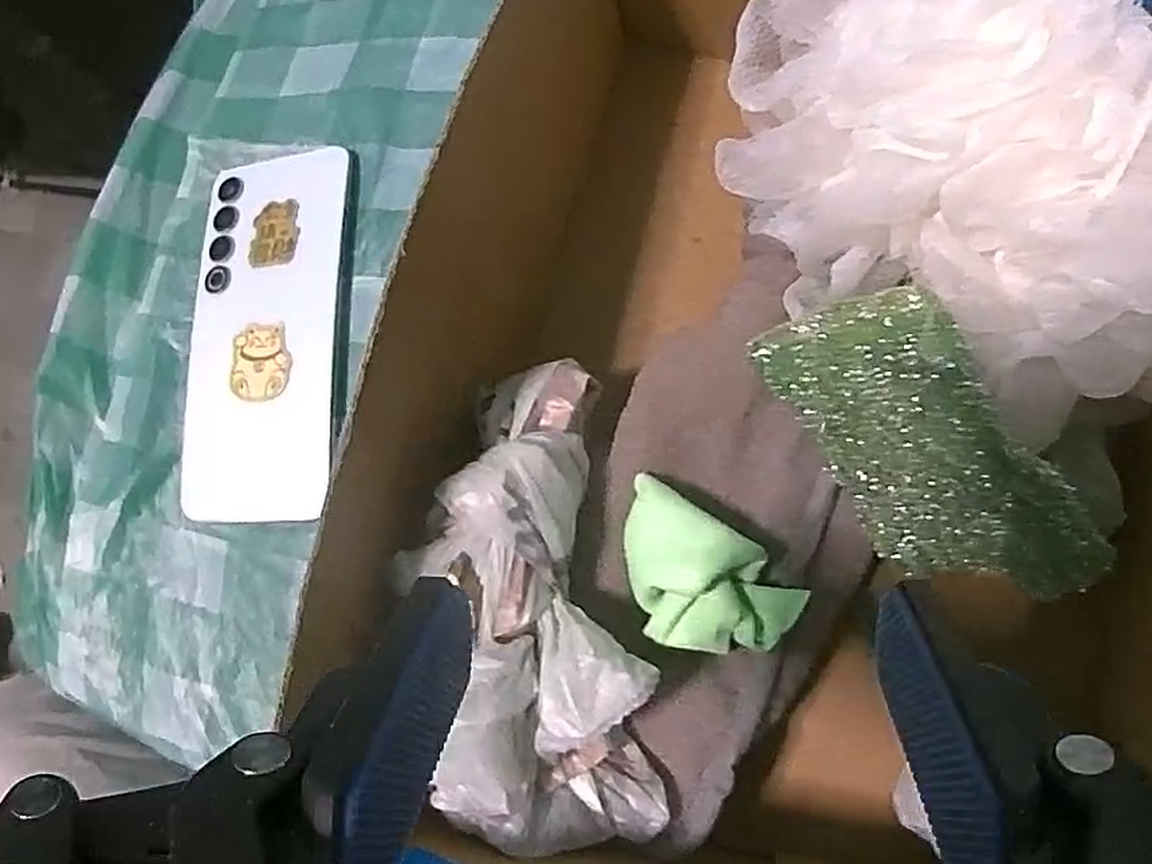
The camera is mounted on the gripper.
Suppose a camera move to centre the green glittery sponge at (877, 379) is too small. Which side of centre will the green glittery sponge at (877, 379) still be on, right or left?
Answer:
right
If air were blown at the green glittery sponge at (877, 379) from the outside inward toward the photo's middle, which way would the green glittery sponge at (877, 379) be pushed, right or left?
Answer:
left
